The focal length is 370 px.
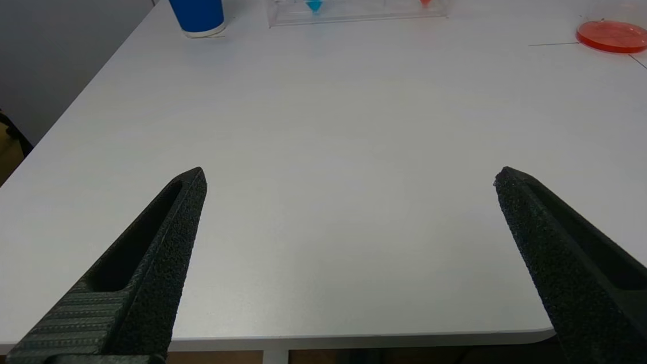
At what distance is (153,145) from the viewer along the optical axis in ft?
1.107

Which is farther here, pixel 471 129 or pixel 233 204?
pixel 471 129

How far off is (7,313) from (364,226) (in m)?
0.234

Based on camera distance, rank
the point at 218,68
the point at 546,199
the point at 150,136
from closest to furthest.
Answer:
the point at 546,199
the point at 150,136
the point at 218,68

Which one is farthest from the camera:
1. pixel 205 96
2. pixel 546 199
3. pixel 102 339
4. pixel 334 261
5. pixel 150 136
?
pixel 205 96

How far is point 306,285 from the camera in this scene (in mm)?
227

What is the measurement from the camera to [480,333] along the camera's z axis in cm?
19.9

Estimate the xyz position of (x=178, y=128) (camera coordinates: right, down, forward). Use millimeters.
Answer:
(-139, -51, 354)

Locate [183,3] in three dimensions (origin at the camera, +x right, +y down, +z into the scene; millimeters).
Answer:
(-175, -224, 465)

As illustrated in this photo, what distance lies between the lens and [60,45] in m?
0.721

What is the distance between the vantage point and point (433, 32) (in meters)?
0.463

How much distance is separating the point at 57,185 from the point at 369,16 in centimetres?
41.8

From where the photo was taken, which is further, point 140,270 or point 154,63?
point 154,63

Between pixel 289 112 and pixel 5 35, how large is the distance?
2.309 feet

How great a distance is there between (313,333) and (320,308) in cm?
1.5

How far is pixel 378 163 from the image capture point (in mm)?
300

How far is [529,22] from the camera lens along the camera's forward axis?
46.6 centimetres

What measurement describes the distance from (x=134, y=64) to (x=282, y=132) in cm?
25.3

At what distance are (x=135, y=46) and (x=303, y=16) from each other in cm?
23.2

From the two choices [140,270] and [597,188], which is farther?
[597,188]

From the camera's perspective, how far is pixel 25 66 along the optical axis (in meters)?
0.756

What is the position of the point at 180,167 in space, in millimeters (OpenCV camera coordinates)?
(-121, -12, 312)

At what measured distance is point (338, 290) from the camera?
8.76 inches
